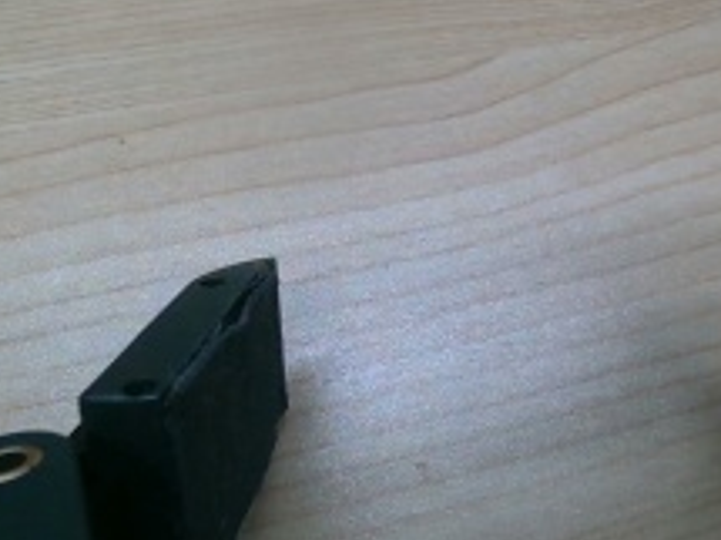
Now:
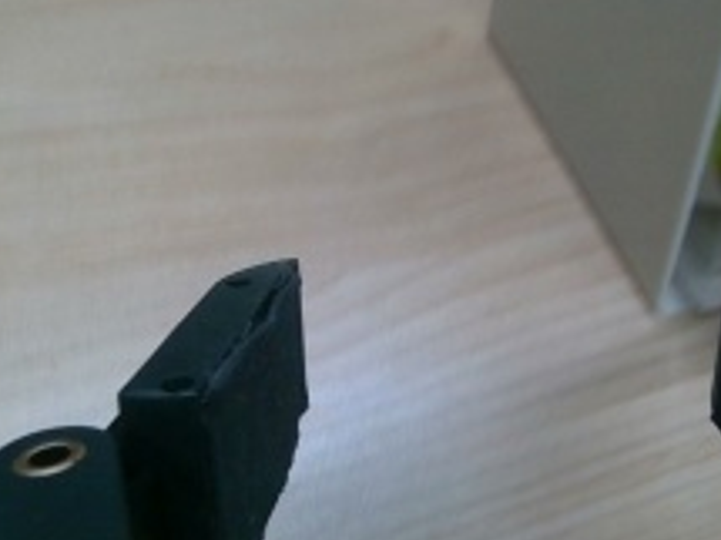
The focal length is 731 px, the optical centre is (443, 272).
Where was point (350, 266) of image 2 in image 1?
[511, 44]
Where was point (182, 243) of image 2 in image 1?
[292, 9]
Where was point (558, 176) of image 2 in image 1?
out of view
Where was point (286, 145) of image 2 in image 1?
out of view
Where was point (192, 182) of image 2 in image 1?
out of view
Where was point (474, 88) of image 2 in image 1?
out of view
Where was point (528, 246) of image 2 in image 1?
out of view
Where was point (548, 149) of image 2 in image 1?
out of view
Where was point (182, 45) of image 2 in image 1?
out of view
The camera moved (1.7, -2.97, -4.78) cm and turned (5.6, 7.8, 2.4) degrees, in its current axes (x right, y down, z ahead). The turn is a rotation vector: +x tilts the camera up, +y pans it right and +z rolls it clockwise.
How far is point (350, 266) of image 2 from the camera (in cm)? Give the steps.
Match in image 1: (511, 44)
Lens distortion: small
Corrected for the turn = (511, 44) rotated by (-5.6, -7.8, -2.4) degrees = (403, 120)
Disparity in y = 120 − 266 = -146 px
Pixels from centre = 120 − 272 = -152 px
Depth = (focal length × move down − pixels from centre × move ahead) / disparity = (731 × (-2.97) − (-152) × (-4.78)) / (-146) = (-2171.07 − 726.56) / (-146) = -2897.63 / (-146) = 19.8 cm
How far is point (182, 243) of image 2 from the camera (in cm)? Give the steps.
Match in image 1: (292, 9)
Lens distortion: small
Corrected for the turn = (292, 9) rotated by (-5.6, -7.8, -2.4) degrees = (181, 87)
Disparity in y = 87 − 243 = -156 px
Pixels from centre = 87 − 272 = -185 px
Depth = (focal length × move down − pixels from centre × move ahead) / disparity = (731 × (-2.97) − (-185) × (-4.78)) / (-156) = (-2171.07 − 884.3) / (-156) = -3055.37 / (-156) = 19.6 cm
